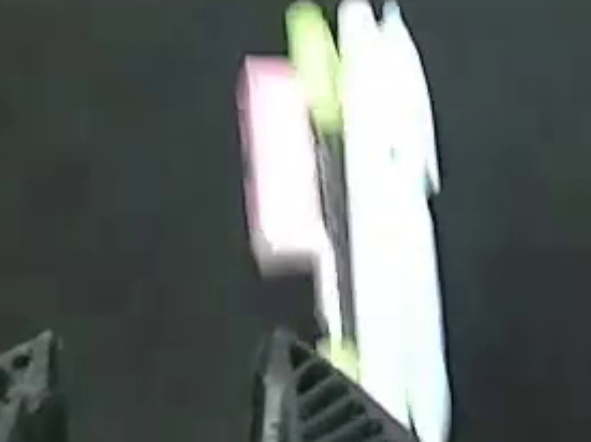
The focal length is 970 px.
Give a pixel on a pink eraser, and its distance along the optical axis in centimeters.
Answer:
[278,172], 28.5 centimeters

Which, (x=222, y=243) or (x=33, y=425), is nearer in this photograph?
(x=33, y=425)

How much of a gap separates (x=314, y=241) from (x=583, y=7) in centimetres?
12.6

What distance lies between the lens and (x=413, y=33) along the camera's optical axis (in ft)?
1.035

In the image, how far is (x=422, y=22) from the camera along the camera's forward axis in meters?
0.318

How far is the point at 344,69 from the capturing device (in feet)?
0.999

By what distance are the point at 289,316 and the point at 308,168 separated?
0.151ft

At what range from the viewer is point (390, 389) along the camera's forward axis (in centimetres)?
26.2

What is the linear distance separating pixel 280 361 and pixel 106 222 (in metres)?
0.156

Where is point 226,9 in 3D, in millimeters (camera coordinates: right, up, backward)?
(-22, 68, -309)

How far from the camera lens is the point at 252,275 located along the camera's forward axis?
271 mm

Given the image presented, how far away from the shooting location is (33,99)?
285 mm

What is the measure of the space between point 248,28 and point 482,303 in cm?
11.1

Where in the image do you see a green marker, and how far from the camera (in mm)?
(314, 59), 305 mm

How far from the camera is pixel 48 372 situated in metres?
0.118

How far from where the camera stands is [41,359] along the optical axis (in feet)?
0.391

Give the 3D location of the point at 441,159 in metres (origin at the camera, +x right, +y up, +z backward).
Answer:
(0.043, 0.018, -0.297)

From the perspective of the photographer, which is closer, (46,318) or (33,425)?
(33,425)
